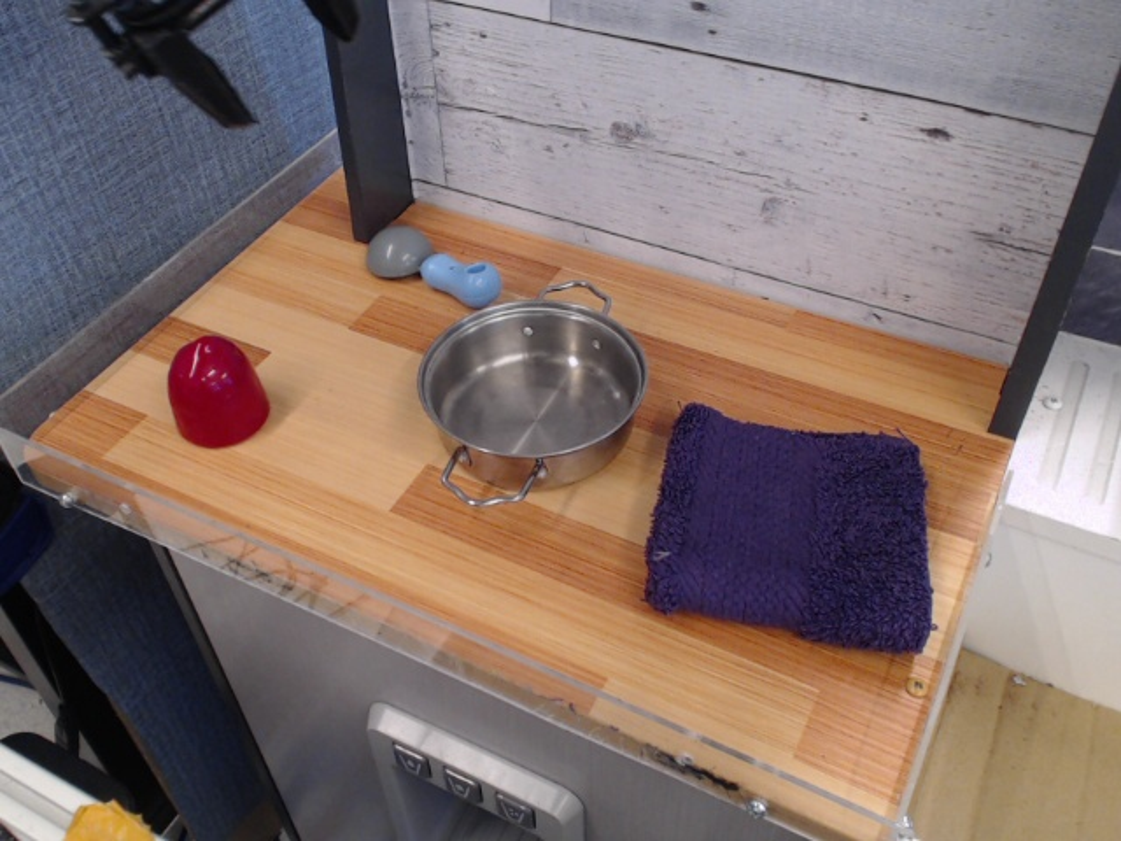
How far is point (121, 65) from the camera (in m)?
0.36
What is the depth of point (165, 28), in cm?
35.1
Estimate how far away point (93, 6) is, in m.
0.34
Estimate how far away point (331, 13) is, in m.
0.41
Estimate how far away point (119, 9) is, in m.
0.35
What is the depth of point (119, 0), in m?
0.34
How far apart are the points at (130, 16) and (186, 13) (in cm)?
1.9
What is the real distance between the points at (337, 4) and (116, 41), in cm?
7.9
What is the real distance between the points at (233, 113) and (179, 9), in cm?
4.0
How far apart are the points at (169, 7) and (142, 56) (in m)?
0.02
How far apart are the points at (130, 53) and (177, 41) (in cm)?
1.7
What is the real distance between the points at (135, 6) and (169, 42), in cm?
1.6
